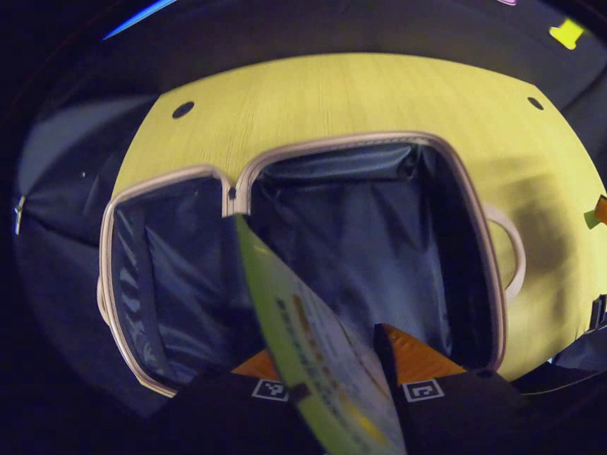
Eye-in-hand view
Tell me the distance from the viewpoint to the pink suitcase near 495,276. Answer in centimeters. Approx. 12.9 cm
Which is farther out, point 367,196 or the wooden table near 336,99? The wooden table near 336,99
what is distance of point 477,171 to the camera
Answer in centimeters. Approx. 23.6 cm
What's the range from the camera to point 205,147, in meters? Approx. 0.324 m
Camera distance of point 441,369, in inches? Approx. 2.4 in
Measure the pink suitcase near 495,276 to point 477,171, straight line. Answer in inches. Approx. 7.7 in
